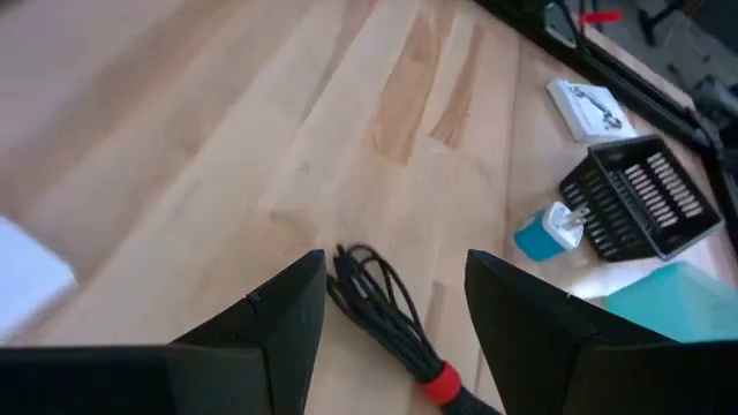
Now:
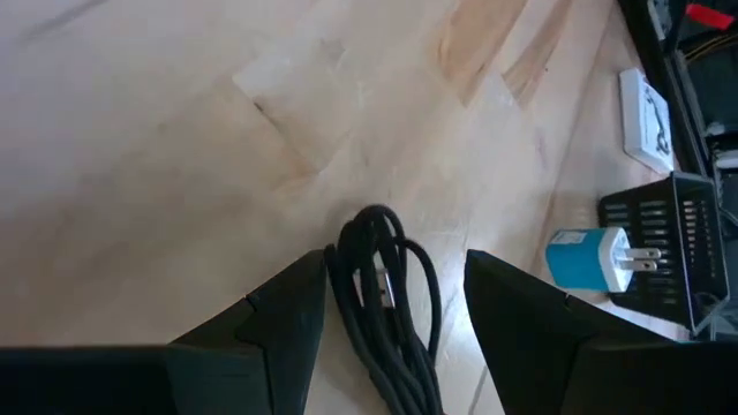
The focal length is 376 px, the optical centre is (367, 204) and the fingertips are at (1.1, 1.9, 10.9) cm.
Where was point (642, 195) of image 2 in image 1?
[580, 172]
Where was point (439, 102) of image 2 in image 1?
[384, 171]
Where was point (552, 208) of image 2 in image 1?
[509, 206]
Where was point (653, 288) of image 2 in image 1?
[623, 238]
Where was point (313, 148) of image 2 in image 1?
[308, 225]
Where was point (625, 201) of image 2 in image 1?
[574, 180]
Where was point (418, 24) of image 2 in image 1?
[354, 132]
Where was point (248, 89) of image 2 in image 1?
[265, 206]
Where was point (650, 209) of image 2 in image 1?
[589, 180]
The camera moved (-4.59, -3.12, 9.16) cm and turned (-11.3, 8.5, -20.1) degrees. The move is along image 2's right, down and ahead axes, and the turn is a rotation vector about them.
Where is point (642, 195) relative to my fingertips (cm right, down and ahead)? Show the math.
In image 1: (580, 172)
Lens distortion: small
Without the rotation = (580, 172) rotated by (11.3, -8.5, 20.1) degrees = (526, 165)
Shift in x = 526 - 642 = -116 px
Pixels from centre = 526 - 367 = 159 px
Depth = (focal length · move right - pixels from centre · move ahead) / shift = (376 · (-4.59) - 159 · 9.16) / (-116) = (-1725.84 - 1456.44) / (-116) = -3182.28 / (-116) = 27.4 cm
Right of the camera ≈ 20.4 cm
Down from the camera ≈ -0.6 cm
Offset = (right, down, depth) - fingertips = (20.4, -0.6, 27.4) - (1.1, 1.9, 10.9) = (19.3, -2.5, 16.5) cm
Is that point where the fingertips would close? no
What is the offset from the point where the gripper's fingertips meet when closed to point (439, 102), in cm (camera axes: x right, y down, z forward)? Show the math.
In image 1: (384, 171)
Lens distortion: small
Without the rotation = (384, 171) rotated by (11.3, -8.5, 20.1) degrees = (353, 94)
Shift in x = 353 - 439 = -86 px
Pixels from centre = 353 - 367 = -14 px
Depth = (focal length · move right - pixels from centre · move ahead) / shift = (376 · (-4.59) - (-14) · 9.16) / (-86) = (-1725.84 - (-128.24)) / (-86) = -1597.6 / (-86) = 18.6 cm
Right of the camera = (x - centre x) · depth / focal length = (439 - 367) · 18.6 / 376 = 3.6 cm
Down from the camera = (y - centre y) · depth / focal length = (102 - 204) · 18.6 / 376 = -5.0 cm
Offset = (right, down, depth) - fingertips = (3.6, -5.0, 18.6) - (1.1, 1.9, 10.9) = (2.5, -6.9, 7.7) cm
Is that point where the fingertips would close? no
